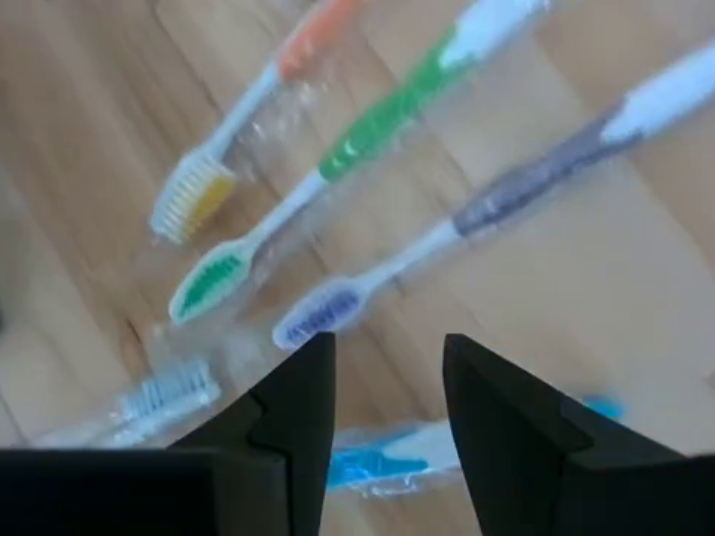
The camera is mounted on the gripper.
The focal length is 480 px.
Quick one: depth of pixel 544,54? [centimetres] 15.7 centimetres
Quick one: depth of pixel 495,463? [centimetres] 7.7 centimetres
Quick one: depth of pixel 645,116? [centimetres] 14.7 centimetres
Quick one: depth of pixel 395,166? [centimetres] 15.9 centimetres
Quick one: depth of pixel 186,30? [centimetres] 17.0 centimetres
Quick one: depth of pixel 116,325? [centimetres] 16.5 centimetres
